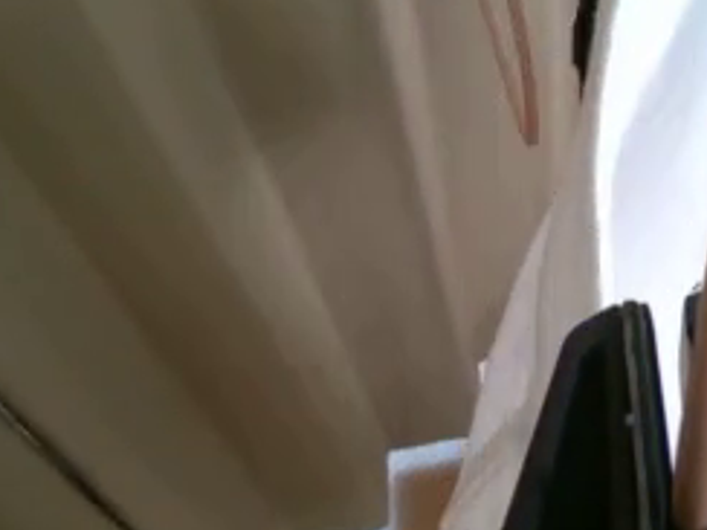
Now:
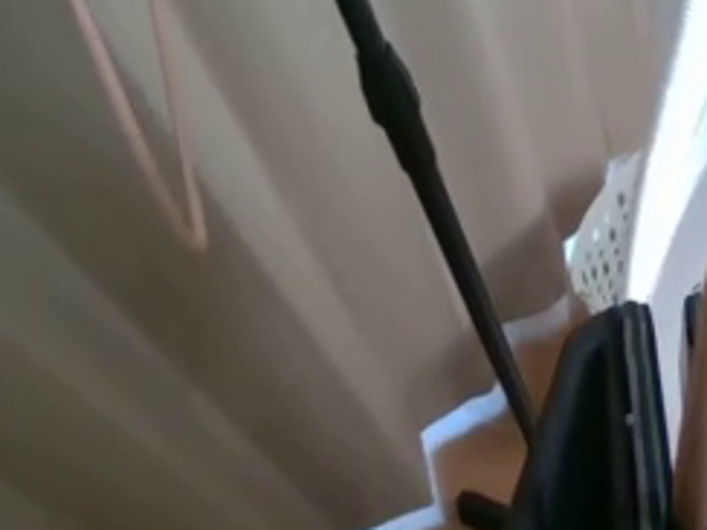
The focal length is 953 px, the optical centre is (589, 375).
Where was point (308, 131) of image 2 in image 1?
[481, 49]
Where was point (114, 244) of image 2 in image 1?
[274, 102]
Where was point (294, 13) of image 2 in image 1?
out of view
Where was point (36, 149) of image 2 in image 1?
out of view
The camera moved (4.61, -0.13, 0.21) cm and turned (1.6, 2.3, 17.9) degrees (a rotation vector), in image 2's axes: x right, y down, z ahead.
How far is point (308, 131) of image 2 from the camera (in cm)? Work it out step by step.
Same point in image 1: (481, 49)
Lens distortion: small
Without the rotation = (481, 49) rotated by (-1.6, -2.3, -17.9) degrees = (353, 130)
Disparity in x = 353 − 308 = 45 px
Pixels from centre = 353 − 589 = -236 px
Depth = (focal length × move right − pixels from centre × move ahead) / disparity = (953 × 4.61 − (-236) × 0.21) / 45 = (4393.33 − (-49.56)) / 45 = 4442.89 / 45 = 98.7 cm
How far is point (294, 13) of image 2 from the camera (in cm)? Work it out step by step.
Same point in image 1: out of view, so can't triangulate
Depth ≈ 90.1 cm
